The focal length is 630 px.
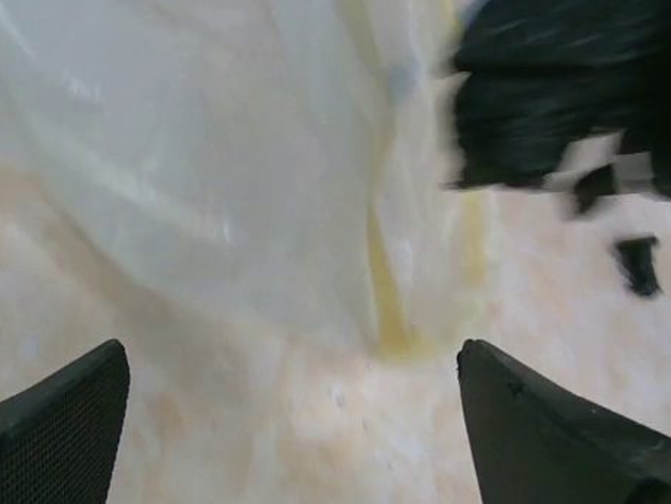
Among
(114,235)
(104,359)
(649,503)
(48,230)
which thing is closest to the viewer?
(649,503)

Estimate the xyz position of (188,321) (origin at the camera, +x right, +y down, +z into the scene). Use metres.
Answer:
(-0.069, 0.032, 0.289)

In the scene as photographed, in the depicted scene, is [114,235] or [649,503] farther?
[114,235]

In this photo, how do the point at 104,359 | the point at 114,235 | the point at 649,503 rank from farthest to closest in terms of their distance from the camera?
the point at 114,235
the point at 104,359
the point at 649,503

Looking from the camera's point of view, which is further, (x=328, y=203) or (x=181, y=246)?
(x=328, y=203)

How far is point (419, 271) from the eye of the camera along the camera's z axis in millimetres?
349

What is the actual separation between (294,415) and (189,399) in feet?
0.172

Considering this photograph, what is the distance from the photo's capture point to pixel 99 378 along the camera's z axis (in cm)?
12.2

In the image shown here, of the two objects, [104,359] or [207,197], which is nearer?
[104,359]

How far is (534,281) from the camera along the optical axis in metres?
0.397

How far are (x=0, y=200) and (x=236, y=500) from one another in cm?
16.9

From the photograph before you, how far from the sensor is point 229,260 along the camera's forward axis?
0.286 meters

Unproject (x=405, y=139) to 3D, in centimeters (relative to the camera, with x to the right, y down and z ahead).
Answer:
(3.7, -6.1, 34.6)

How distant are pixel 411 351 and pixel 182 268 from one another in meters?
0.137

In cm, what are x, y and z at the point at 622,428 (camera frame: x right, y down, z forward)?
(4.2, 2.6, 9.5)

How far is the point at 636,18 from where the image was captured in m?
0.110

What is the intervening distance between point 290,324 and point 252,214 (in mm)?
57

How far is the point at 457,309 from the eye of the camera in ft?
1.193

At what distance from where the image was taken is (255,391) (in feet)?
0.968

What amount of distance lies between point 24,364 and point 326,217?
0.161 meters

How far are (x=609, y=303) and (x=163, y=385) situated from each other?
0.966ft

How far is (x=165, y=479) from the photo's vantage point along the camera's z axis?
265 millimetres

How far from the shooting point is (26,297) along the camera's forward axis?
0.260 meters
